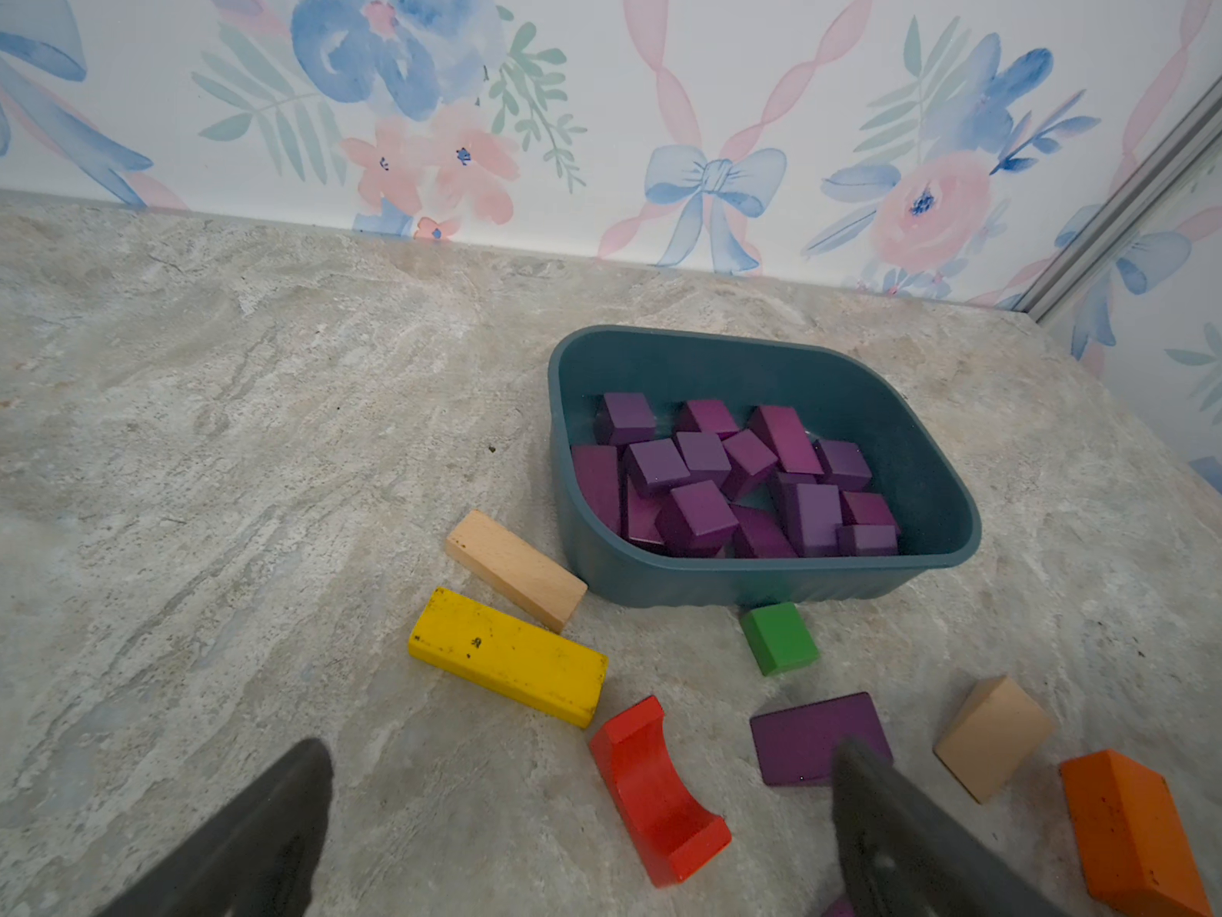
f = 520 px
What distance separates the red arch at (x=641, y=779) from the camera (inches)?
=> Roughly 8.7 in
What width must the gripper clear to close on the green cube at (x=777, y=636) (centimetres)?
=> Roughly 3.2 cm
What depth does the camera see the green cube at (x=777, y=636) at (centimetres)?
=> Roughly 27.4 cm
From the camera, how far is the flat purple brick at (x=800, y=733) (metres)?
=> Roughly 0.239 m
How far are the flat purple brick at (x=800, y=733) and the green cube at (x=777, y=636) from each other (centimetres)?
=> Roughly 4.7 cm
